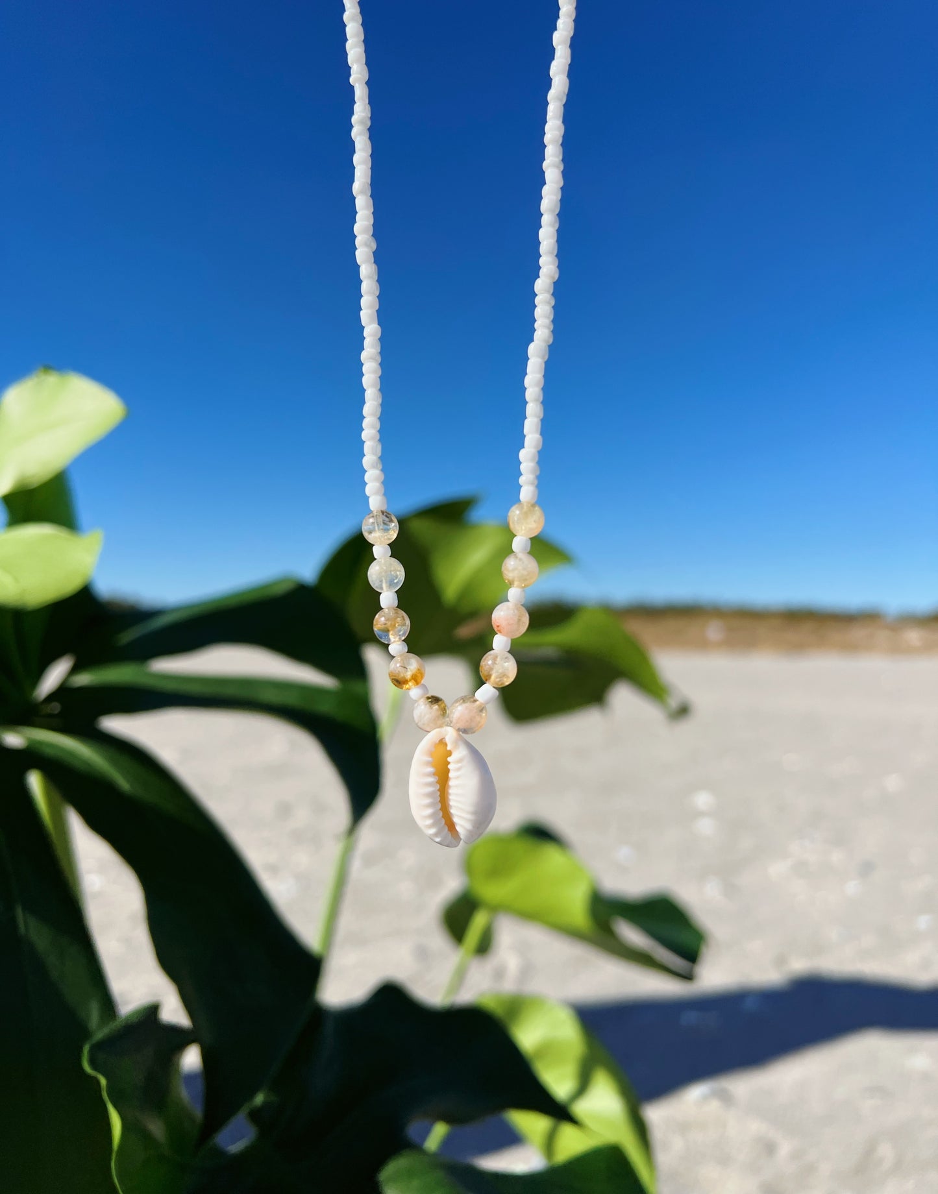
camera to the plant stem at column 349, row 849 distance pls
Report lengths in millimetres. 316 millimetres
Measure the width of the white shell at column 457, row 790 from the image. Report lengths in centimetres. 1.6 centimetres
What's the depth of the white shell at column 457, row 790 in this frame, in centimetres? 25.3 centimetres
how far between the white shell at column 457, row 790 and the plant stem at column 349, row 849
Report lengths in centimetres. 7.1 centimetres
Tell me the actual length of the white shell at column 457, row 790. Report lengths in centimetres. 2.2 centimetres
